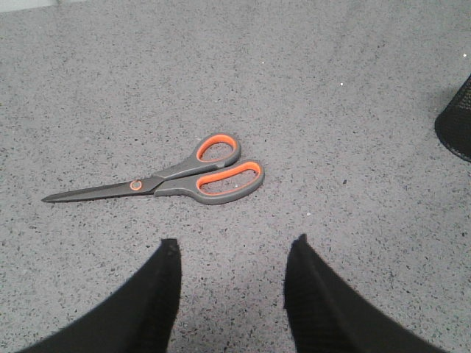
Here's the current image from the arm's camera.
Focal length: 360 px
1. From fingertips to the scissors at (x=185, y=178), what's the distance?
About 22.7 centimetres.
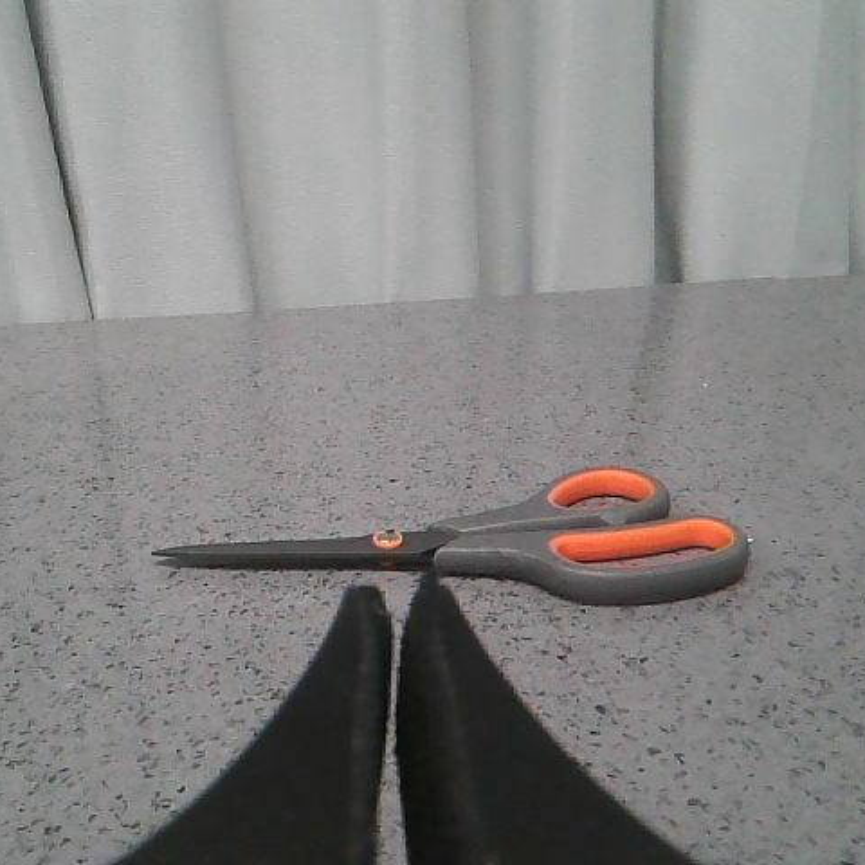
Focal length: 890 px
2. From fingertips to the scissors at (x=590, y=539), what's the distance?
About 19.5 centimetres.
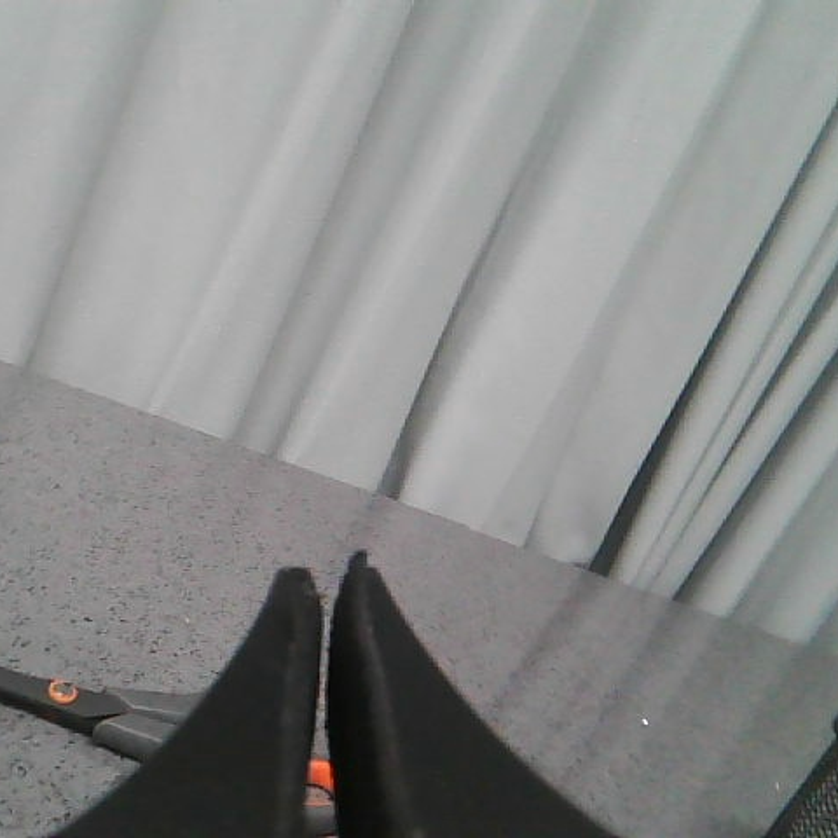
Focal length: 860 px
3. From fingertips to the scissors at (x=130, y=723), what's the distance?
About 22.7 centimetres.
